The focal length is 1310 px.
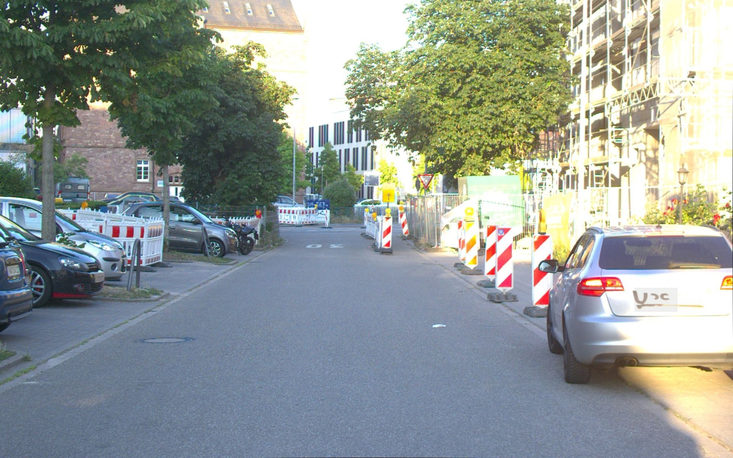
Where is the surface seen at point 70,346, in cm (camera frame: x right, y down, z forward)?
(-332, 137, 1478)

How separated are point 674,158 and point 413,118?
13.8 meters

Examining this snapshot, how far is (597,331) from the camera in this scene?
35.9ft

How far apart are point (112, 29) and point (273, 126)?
94.1 ft

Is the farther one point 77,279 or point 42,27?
point 42,27

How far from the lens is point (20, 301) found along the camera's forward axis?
45.4 feet

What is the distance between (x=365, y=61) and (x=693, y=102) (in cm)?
1938

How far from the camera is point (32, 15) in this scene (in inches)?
804

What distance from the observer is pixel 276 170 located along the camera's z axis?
49599 millimetres

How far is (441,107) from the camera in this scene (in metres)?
46.9

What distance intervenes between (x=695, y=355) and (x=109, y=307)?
1195 centimetres

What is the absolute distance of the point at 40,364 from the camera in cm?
1277

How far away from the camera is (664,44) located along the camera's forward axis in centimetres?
4083

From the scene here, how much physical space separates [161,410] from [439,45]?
1621 inches

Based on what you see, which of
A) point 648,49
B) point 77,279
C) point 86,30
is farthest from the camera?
point 648,49

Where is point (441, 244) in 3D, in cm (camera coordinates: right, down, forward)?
(291, 74, 4895)

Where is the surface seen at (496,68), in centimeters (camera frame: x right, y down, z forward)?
(476, -558, 4723)

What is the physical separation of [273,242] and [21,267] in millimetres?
35170

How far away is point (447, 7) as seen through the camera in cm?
4918

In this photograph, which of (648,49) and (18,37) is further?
(648,49)

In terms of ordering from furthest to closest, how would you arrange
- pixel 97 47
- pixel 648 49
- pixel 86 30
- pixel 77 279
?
pixel 648 49 > pixel 97 47 > pixel 86 30 > pixel 77 279

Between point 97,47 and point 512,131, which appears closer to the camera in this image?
point 97,47

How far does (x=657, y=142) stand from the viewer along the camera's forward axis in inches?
1725
